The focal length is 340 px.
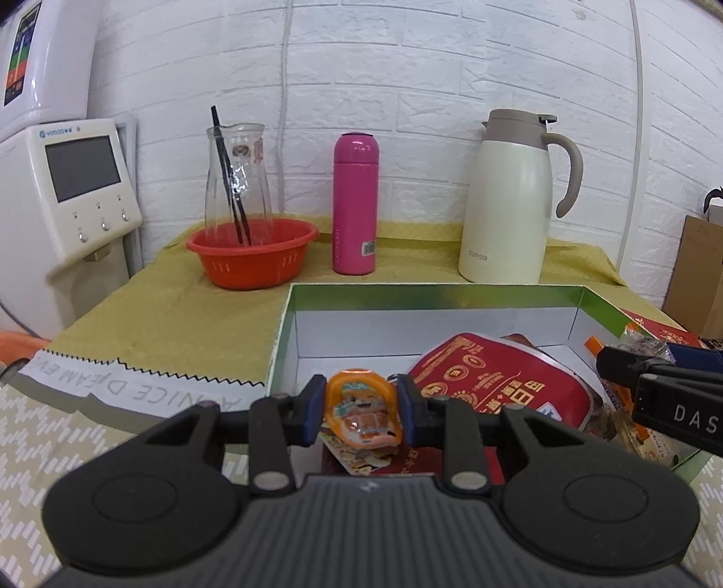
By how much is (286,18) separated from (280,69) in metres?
0.097

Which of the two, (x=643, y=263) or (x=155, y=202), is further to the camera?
(x=643, y=263)

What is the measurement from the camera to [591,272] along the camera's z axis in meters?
0.533

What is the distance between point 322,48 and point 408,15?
0.150m

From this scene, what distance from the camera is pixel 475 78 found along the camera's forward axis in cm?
43.8

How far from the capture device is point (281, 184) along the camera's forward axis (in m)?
0.513

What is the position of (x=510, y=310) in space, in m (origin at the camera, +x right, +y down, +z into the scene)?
(0.125, 0.009, 0.286)

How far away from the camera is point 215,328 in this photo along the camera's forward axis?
31.9 centimetres

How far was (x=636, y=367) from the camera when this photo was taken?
12.3 cm

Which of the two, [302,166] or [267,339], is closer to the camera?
[267,339]

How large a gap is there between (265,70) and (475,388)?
54.0cm

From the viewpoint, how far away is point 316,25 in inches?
15.67

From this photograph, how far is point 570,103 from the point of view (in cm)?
44.4

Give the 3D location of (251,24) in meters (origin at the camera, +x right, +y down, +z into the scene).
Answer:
(-0.201, -0.456, 0.388)

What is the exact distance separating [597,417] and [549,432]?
123mm

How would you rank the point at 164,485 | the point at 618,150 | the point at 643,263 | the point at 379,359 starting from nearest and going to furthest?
the point at 164,485, the point at 379,359, the point at 618,150, the point at 643,263

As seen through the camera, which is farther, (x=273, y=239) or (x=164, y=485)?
(x=273, y=239)

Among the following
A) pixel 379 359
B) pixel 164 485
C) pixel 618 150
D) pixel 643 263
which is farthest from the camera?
pixel 643 263

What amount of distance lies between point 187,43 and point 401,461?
0.668 metres

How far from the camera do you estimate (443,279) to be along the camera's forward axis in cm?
48.7

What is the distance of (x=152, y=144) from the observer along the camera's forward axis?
46.4 centimetres

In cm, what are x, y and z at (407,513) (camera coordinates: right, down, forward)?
(0.6, 3.6, 4.8)

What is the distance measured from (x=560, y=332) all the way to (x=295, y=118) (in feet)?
1.565
